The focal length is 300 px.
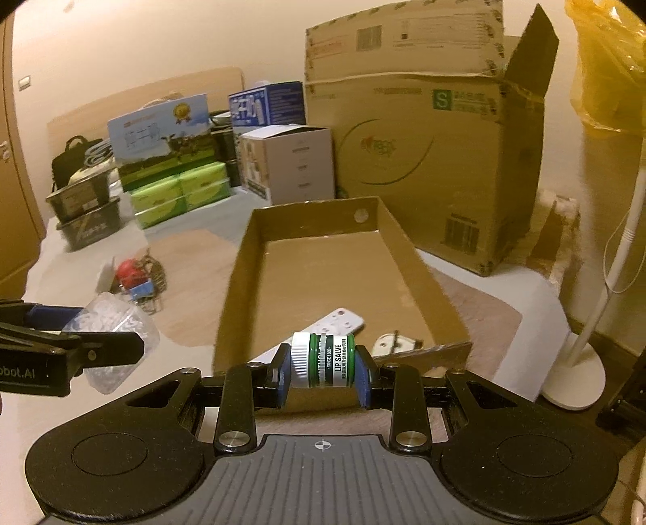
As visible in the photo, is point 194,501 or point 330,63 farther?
point 330,63

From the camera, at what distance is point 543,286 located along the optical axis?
356 millimetres

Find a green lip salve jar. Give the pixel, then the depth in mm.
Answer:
(323,359), 124 mm

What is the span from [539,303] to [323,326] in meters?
0.295

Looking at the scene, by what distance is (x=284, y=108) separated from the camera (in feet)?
1.815

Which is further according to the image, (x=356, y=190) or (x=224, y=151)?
(x=224, y=151)

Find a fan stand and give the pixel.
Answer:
[581, 364]

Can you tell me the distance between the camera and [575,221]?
1.644 feet

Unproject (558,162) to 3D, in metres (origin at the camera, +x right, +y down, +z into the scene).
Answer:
(0.699, -0.344, 0.633)

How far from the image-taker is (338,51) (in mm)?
406

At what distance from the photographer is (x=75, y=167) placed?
1122 millimetres

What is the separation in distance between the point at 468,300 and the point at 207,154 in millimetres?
714

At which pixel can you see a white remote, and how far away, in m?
(335, 322), 0.327 m

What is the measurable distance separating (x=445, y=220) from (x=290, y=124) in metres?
0.339

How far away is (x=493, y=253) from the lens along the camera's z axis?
0.373m

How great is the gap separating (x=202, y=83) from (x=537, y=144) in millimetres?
1872

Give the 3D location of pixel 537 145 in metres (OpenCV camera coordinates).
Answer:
(0.367, -0.228, 0.379)

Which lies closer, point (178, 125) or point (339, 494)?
point (339, 494)

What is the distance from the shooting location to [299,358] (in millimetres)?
124

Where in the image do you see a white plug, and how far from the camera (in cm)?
(393, 343), 28.2 cm

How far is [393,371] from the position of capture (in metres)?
0.093

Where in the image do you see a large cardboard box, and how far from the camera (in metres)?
(424,141), 0.368 metres
